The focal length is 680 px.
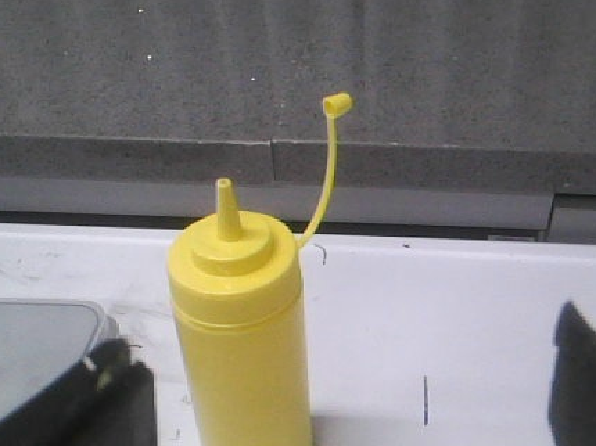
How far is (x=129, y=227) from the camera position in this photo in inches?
23.82

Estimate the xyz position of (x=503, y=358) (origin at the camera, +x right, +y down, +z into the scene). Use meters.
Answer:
(0.140, 0.092, 0.464)

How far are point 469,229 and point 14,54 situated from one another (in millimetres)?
467

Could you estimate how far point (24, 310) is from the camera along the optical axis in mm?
472

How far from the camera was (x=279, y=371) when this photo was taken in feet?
1.083

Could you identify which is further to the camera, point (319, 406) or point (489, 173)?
point (489, 173)

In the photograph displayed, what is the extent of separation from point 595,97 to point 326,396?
33.5 centimetres

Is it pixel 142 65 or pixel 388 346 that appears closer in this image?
pixel 388 346

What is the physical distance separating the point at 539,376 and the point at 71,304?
31.8 centimetres

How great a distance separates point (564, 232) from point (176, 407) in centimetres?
33.4

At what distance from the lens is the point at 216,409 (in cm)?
34.1

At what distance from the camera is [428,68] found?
2.029ft

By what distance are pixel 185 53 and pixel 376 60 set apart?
0.186 metres

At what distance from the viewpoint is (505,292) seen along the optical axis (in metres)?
0.513

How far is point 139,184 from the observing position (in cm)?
57.8

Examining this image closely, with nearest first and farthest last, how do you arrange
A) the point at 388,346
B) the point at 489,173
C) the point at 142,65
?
the point at 388,346 → the point at 489,173 → the point at 142,65

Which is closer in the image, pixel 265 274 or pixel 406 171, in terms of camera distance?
pixel 265 274

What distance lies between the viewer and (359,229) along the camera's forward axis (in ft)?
1.906

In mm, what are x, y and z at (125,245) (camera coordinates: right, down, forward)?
(-145, 19, 585)

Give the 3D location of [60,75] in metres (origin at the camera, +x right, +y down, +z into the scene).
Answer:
(-0.218, -0.136, 0.639)

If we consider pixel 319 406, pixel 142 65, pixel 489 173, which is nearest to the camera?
pixel 319 406

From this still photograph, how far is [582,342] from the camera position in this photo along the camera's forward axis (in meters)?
0.103

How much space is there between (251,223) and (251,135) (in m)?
0.236
